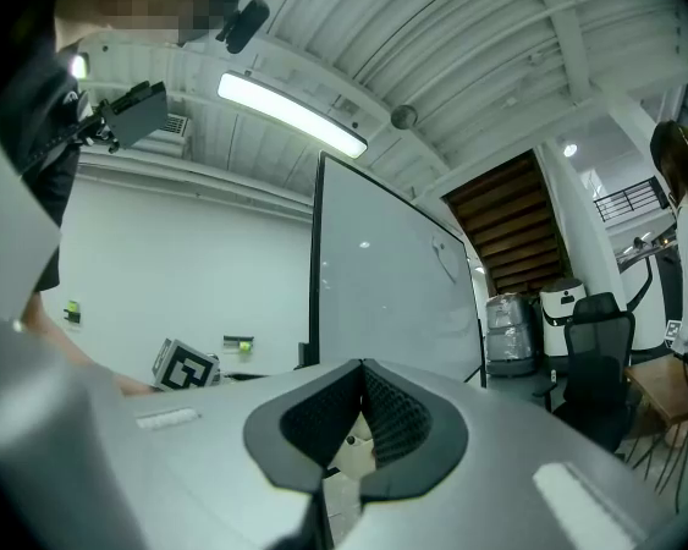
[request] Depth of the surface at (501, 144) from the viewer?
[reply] 45.1 inches
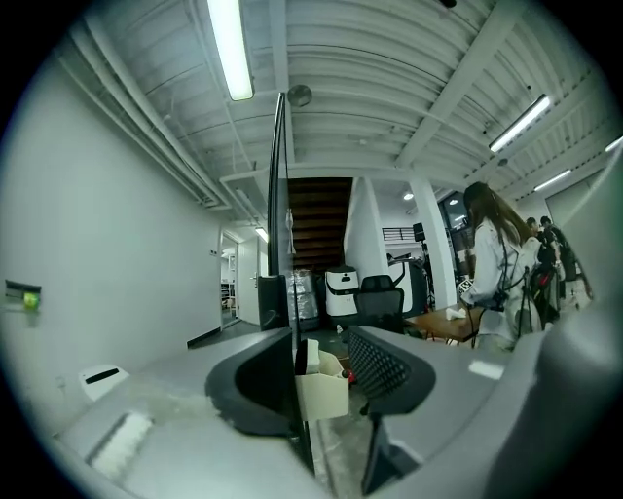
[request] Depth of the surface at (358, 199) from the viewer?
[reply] 90.9 inches
